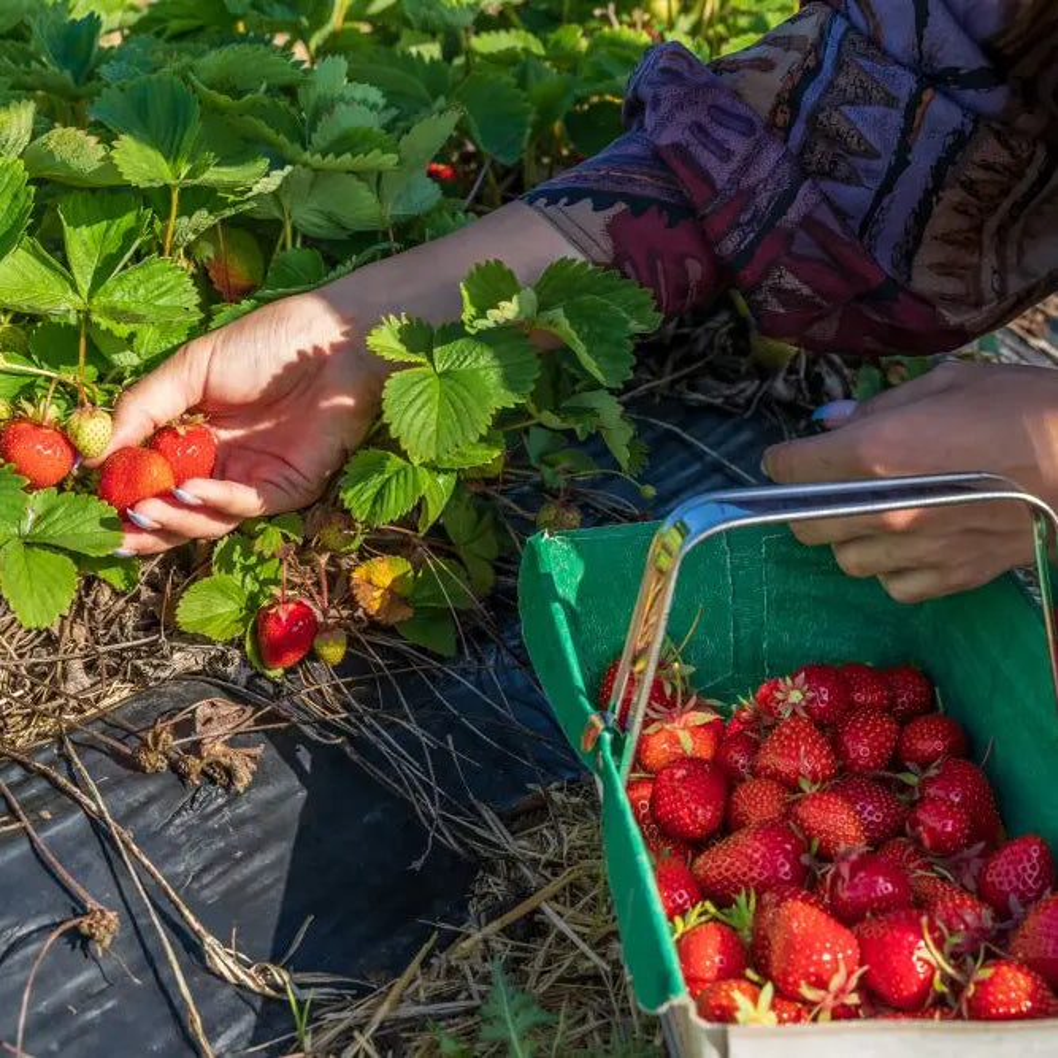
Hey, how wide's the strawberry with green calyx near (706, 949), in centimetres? 2.7 centimetres.
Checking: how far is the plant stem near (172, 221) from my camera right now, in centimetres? 94.0 centimetres.
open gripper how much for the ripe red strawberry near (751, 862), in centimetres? 2.5 centimetres.
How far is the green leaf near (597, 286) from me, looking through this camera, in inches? 36.5 inches.
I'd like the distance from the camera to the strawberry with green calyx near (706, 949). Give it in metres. 0.747 metres.
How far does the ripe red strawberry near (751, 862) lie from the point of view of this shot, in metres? 0.792 metres.
